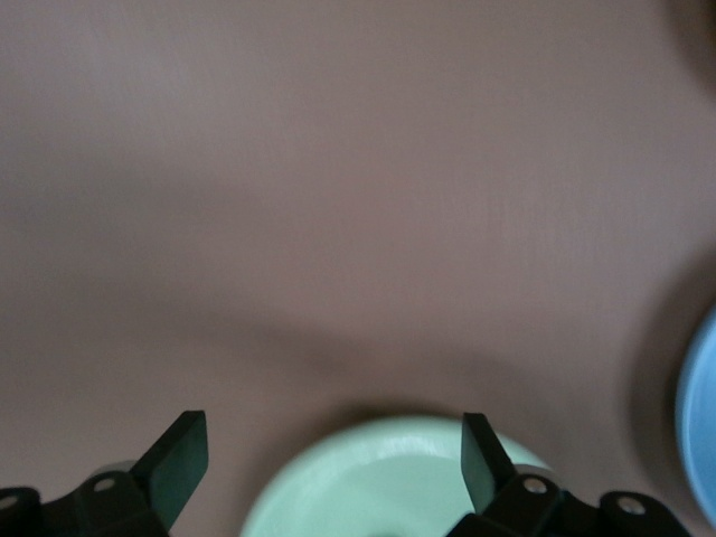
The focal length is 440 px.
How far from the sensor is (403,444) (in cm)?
24.3

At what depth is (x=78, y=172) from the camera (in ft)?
0.765

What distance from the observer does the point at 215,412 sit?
0.250m

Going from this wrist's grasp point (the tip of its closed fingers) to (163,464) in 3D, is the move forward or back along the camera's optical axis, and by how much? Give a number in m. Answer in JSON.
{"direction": "back", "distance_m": 0.046}

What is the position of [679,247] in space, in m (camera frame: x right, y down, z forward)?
(0.175, -0.014, 0.236)

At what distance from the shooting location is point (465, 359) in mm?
245

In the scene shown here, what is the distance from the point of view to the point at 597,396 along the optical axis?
0.810ft

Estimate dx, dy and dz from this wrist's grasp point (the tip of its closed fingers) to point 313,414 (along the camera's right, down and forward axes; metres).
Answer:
(-0.017, 0.019, 0.085)

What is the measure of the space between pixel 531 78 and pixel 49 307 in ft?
0.958

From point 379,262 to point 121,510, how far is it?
6.63 inches

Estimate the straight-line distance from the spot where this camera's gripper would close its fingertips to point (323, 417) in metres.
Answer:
0.089

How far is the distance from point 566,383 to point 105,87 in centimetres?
30.0

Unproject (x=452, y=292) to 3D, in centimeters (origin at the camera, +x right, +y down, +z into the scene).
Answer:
(5.0, 1.1, 24.0)

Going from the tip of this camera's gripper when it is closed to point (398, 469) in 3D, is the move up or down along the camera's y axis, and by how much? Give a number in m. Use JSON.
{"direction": "down", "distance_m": 0.050}

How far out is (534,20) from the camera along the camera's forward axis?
0.221m

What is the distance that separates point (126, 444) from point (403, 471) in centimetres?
16.3

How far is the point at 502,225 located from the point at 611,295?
7.3 centimetres

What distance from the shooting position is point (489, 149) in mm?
230

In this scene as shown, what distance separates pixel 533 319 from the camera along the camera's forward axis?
0.792 ft

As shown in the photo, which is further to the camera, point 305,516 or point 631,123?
point 305,516

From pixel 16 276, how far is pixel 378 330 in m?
0.205

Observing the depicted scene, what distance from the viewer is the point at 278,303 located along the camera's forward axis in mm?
241

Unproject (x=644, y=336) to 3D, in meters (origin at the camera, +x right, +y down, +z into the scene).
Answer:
(0.160, 0.035, 0.242)

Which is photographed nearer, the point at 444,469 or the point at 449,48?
the point at 449,48
